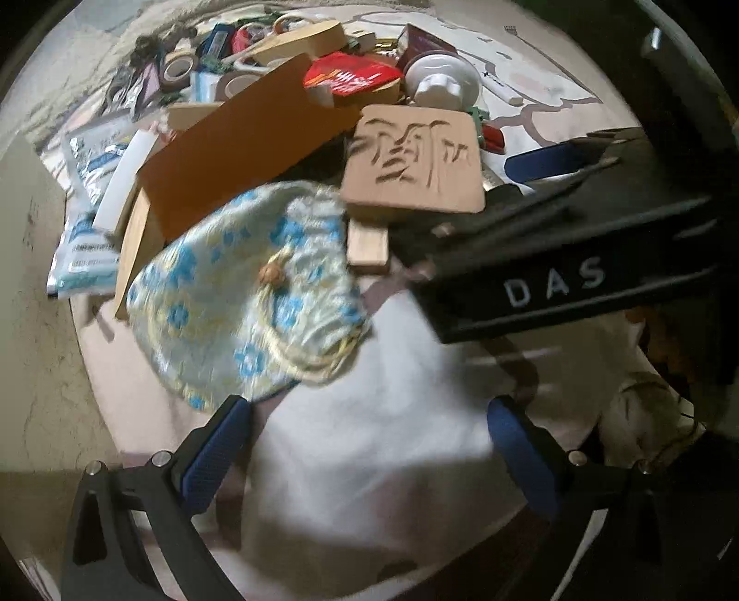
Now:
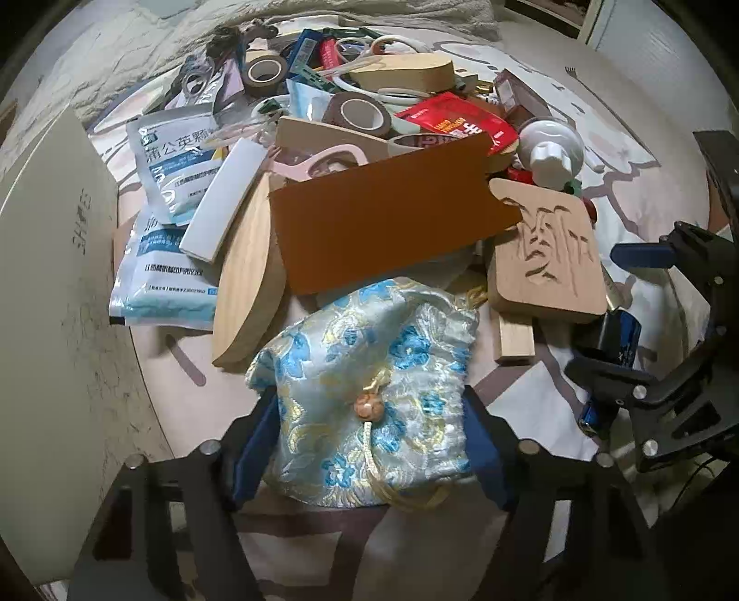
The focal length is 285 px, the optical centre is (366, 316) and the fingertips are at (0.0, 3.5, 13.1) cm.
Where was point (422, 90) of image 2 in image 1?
[312, 56]
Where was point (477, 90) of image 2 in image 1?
[379, 48]
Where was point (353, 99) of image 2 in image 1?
[238, 77]
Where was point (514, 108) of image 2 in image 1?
[403, 53]
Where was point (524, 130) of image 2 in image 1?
[410, 69]
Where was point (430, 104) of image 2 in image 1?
[314, 66]
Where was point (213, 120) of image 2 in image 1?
[130, 120]
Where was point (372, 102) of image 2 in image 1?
[257, 75]
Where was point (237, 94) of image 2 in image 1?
[154, 93]
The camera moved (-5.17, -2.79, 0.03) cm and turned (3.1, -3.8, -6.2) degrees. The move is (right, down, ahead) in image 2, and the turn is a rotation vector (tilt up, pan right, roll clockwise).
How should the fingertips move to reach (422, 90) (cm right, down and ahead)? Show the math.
In image 1: (312, 56)
Lens distortion: too large to triangulate
Depth ≈ 15.5 cm
Right of the camera ≈ 4.0 cm
Down from the camera ≈ -16.3 cm
From the fingertips = (right, down, depth) − fingertips = (4.0, -16.3, 15.5) − (0.0, 3.5, 13.1) = (4.0, -19.8, 2.4) cm
Between the fingers? no
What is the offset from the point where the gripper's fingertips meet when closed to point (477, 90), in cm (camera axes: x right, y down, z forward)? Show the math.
In image 1: (379, 48)
Lens distortion: too large to triangulate
Depth ≈ 18.0 cm
Right of the camera ≈ 10.0 cm
Down from the camera ≈ -20.3 cm
From the fingertips = (right, down, depth) − fingertips = (10.0, -20.3, 18.0) − (0.0, 3.5, 13.1) = (10.0, -23.8, 4.9) cm
Between the fingers? no
